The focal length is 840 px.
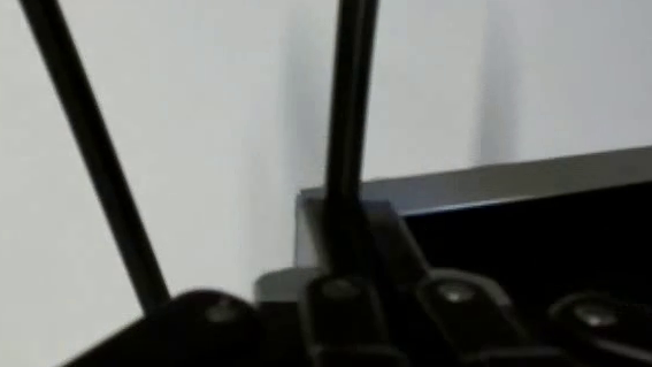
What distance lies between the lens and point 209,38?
312 millimetres

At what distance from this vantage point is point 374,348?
0.357ft

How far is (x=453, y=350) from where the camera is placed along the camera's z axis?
0.116 metres

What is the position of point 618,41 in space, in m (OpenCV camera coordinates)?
(0.128, -0.063, 0.402)

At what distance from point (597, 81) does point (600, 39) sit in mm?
19

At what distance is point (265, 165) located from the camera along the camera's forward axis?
1.115ft

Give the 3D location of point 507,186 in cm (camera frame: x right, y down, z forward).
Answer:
(8.0, 0.1, 39.8)

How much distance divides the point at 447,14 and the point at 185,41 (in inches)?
4.45

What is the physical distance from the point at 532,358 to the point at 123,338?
0.052 metres

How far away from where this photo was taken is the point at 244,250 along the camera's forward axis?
1.143ft

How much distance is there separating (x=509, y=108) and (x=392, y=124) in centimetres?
5.8

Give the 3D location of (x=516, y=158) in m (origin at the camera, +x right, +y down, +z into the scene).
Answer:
(0.084, -0.012, 0.397)

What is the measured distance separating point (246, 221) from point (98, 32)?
0.100 meters

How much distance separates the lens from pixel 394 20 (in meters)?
0.346

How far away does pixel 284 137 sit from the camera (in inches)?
13.38

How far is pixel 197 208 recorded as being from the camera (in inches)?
13.08

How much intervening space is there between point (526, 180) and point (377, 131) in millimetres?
83

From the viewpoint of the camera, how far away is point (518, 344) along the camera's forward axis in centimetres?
11.6
